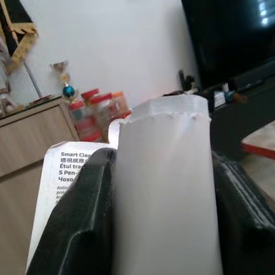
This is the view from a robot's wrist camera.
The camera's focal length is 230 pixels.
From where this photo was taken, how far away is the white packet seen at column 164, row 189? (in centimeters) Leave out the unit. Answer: 6.3
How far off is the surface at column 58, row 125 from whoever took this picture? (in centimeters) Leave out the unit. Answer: 76.6
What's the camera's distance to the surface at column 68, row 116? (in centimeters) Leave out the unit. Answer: 77.2
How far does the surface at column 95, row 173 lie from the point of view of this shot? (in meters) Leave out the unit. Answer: 0.072
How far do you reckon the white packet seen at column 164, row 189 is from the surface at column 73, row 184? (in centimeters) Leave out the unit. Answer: 2.7
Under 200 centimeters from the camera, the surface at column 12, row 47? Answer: yes
